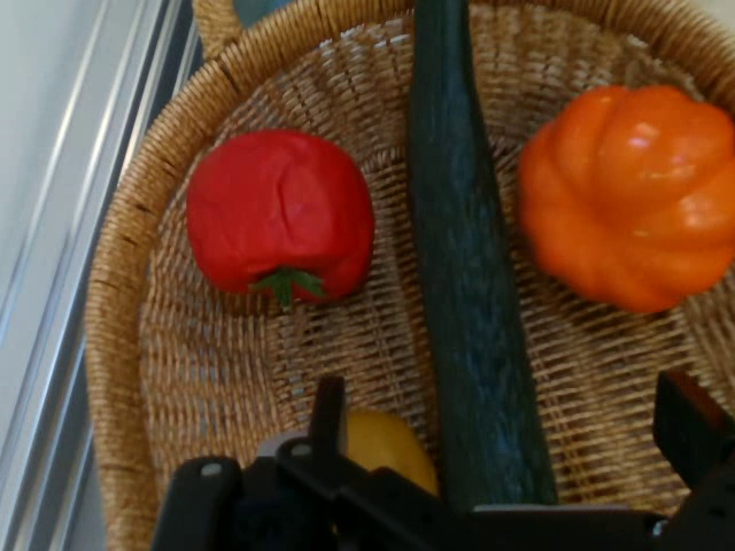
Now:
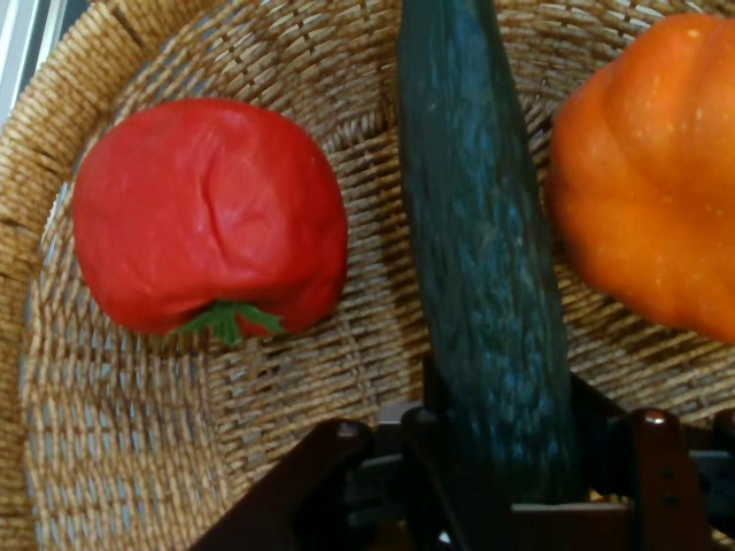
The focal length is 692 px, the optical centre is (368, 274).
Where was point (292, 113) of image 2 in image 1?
[340, 143]
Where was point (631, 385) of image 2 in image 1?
[575, 348]
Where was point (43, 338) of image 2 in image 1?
[156, 290]
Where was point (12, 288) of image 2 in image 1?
[139, 253]
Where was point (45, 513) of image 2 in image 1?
[151, 409]
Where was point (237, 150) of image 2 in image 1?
[301, 165]
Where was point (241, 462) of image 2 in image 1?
[287, 394]
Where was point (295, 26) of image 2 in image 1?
[346, 82]
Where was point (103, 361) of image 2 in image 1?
[193, 314]
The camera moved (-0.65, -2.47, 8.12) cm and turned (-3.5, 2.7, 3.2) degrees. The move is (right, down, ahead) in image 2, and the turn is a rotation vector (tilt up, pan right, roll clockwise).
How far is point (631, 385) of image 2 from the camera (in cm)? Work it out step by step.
Same point in image 1: (575, 348)
Lens distortion: small
Without the rotation = (575, 348) rotated by (3.5, -2.7, -3.2) degrees = (542, 294)
Disparity in y = 294 - 385 = -91 px
Pixels from centre = 294 - 274 = 20 px
Depth = (focal length * move down - pixels from centre * move ahead) / disparity = (692 * (-2.47) - 20 * 8.12) / (-91) = (-1709.24 - 162.4) / (-91) = -1871.64 / (-91) = 20.6 cm
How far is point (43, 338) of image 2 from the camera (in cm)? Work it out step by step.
Same point in image 1: (156, 290)
Lens distortion: small
Without the rotation = (156, 290) rotated by (3.5, -2.7, -3.2) degrees = (120, 261)
Disparity in x = 120 - 43 = 77 px
Pixels from centre = 120 - 368 = -248 px
Depth = (focal length * move right - pixels from centre * move ahead) / disparity = (692 * (-0.65) - (-248) * 8.12) / 77 = (-449.8 - (-2013.76)) / 77 = 1563.96 / 77 = 20.3 cm
